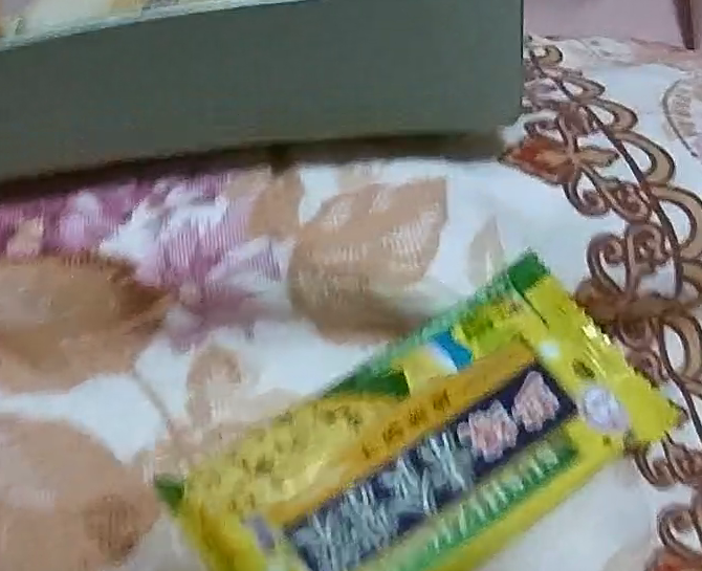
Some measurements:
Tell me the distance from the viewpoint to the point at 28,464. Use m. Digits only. 0.191
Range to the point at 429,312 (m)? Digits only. 0.195
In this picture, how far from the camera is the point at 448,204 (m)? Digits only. 0.201
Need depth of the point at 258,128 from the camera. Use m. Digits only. 0.192
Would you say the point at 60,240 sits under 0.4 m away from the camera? Yes.
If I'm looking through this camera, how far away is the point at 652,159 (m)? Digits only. 0.211
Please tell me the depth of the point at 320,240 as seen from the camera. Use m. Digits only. 0.195
